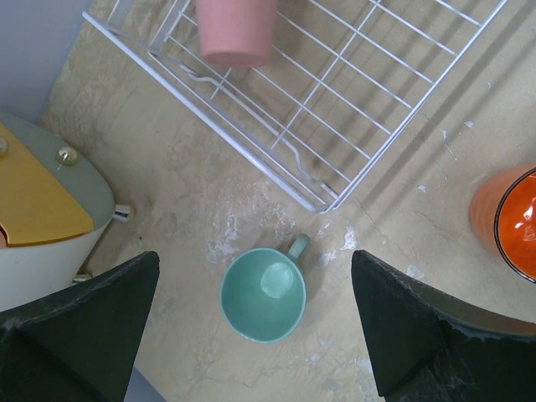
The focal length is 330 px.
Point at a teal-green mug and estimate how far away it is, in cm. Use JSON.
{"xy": [263, 293], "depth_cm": 36.7}
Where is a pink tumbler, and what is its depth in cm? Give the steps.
Location: (235, 27)
Opposite edges: (199, 33), (273, 33)
Span in the image = 273 − 199 = 74 px
True span ≈ 6.2 cm
Depth = focal length × true span ÷ span in the image = 330 × 6.2 ÷ 74 = 27.6 cm
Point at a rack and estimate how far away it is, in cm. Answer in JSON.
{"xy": [315, 117], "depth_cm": 34.6}
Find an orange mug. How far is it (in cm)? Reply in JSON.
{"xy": [516, 213], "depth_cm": 28.7}
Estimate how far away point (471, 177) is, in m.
0.302
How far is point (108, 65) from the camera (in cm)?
42.8
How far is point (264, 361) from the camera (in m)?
0.382
